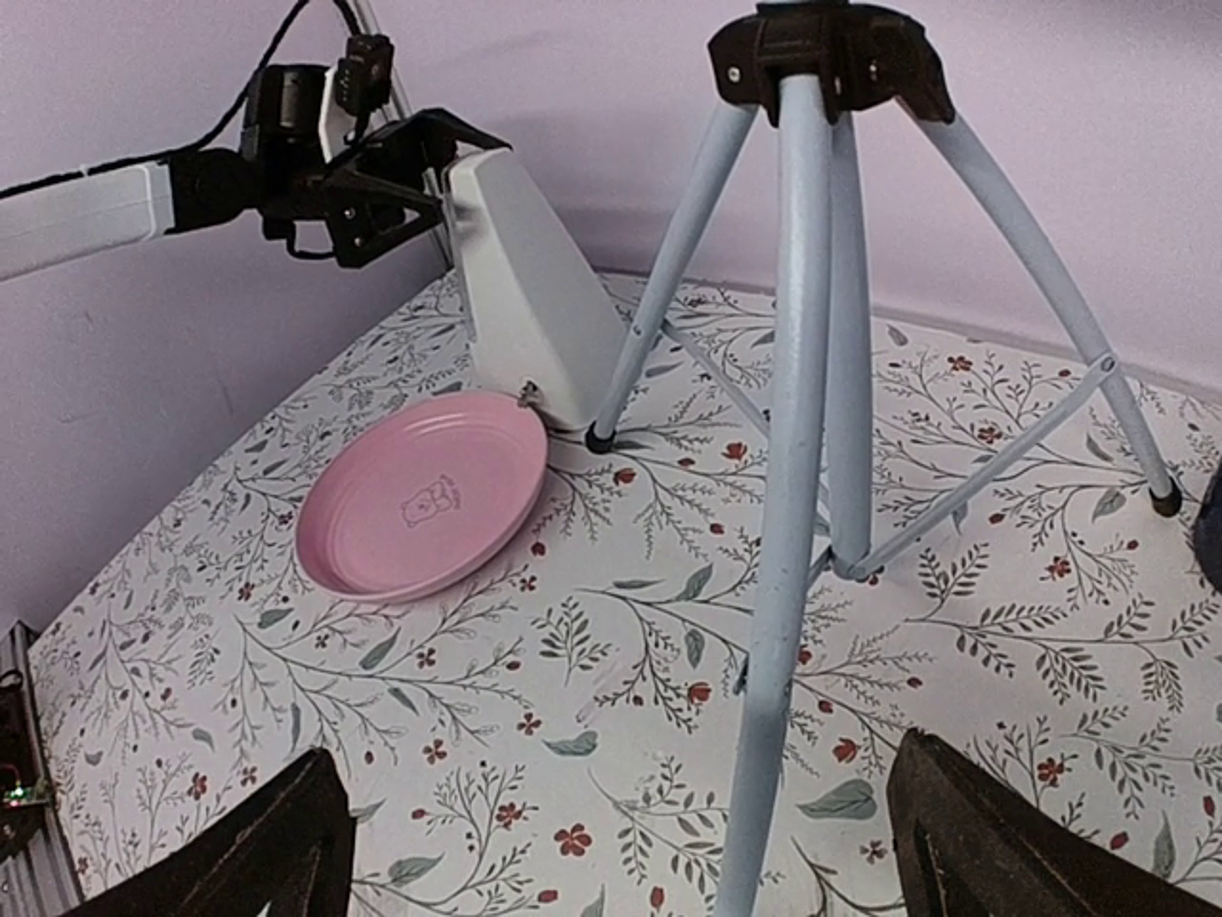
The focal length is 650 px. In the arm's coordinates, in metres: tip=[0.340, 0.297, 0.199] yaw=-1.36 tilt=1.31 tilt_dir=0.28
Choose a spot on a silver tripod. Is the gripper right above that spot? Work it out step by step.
Silver tripod: pixel (812, 62)
Where the gripper would land: (719, 902)
Offset right in the picture ~ 0.066 m
Offset up in the picture ~ 0.119 m
Picture right, in the arm's axes = (cos(yaw), sin(yaw)) = (cos(-1.36), sin(-1.36)) = (0.209, -0.978)
Picture up, in the arm's axes = (-sin(yaw), cos(yaw)) = (0.978, 0.209)
Move = offset right * picture right + offset up * picture up = 0.066 * (0.209, -0.978) + 0.119 * (0.978, 0.209) = (0.130, -0.040) m
Goal = tip + move = (0.340, 0.297) + (0.130, -0.040) = (0.470, 0.257) m
Length of the move = sqrt(0.130**2 + (-0.040)**2) = 0.136 m
Lined up (within 0.02 m)? 0.136 >= 0.02, so no
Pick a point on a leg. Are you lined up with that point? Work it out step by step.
Leg: pixel (804, 285)
Where the gripper would land: (719, 902)
Offset right in the picture ~ 0.051 m
Offset up in the picture ~ 0.095 m
Picture right, in the arm's axes = (cos(yaw), sin(yaw)) = (cos(-1.36), sin(-1.36)) = (0.209, -0.978)
Picture up, in the arm's axes = (-sin(yaw), cos(yaw)) = (0.978, 0.209)
Move = offset right * picture right + offset up * picture up = 0.051 * (0.209, -0.978) + 0.095 * (0.978, 0.209) = (0.104, -0.030) m
Goal = tip + move = (0.340, 0.297) + (0.104, -0.030) = (0.444, 0.267) m
Length of the move = sqrt(0.104**2 + (-0.030)**2) = 0.108 m
Lined up (within 0.02 m)? 0.108 >= 0.02, so no
